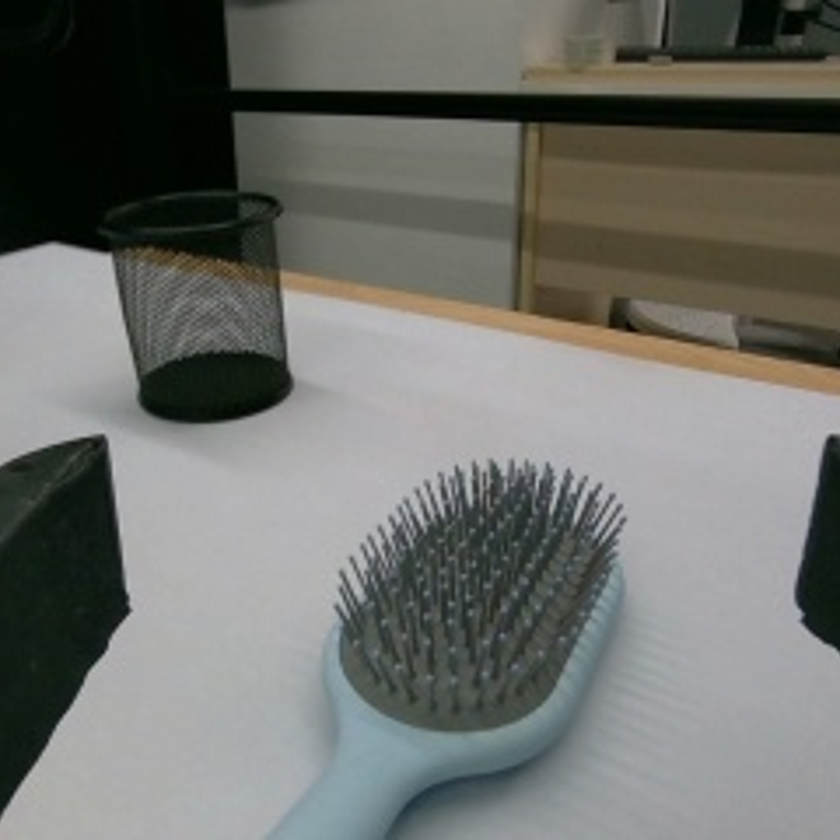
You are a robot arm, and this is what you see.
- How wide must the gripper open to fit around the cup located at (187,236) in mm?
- approximately 76 mm
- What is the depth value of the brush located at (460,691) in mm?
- approximately 193 mm
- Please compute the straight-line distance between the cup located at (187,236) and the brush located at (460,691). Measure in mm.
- approximately 237 mm
